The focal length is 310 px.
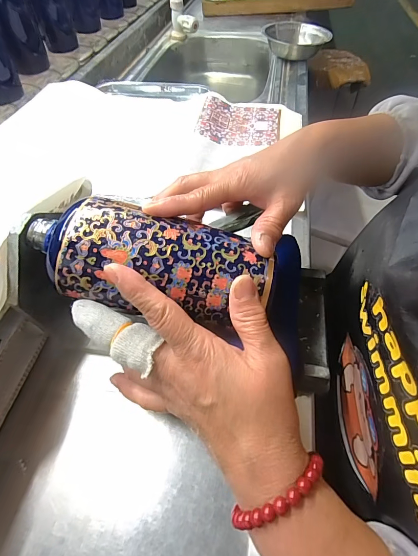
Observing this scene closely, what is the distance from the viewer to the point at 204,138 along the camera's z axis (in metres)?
0.47

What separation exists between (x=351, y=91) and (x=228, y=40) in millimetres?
678

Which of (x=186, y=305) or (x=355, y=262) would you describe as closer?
(x=186, y=305)

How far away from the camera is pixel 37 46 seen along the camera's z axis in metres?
0.63

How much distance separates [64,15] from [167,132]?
0.51 meters

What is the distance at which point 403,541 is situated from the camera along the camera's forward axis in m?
0.22

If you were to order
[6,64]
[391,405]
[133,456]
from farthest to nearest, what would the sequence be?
[6,64], [133,456], [391,405]

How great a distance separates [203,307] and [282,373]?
0.07 m

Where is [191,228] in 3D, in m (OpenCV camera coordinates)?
(-0.013, -0.040, 0.231)

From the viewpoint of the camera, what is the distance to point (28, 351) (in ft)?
1.00

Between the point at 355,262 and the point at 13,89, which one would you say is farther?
the point at 13,89

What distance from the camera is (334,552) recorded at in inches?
7.18

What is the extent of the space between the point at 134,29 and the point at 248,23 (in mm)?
355

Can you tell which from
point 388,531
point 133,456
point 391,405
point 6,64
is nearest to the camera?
point 391,405

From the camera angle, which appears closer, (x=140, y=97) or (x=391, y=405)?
(x=391, y=405)

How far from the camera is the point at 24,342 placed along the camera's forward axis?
0.983 ft

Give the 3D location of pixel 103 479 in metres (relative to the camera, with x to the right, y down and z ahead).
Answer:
(-0.079, 0.147, 0.275)

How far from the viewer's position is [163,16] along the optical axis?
86.6cm

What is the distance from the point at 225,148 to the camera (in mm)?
476

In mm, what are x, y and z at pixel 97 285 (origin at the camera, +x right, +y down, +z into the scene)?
(-76, 2, 222)

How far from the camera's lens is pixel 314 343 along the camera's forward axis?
292mm

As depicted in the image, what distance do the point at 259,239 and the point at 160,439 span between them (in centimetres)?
18.0

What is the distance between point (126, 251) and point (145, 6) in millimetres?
1154
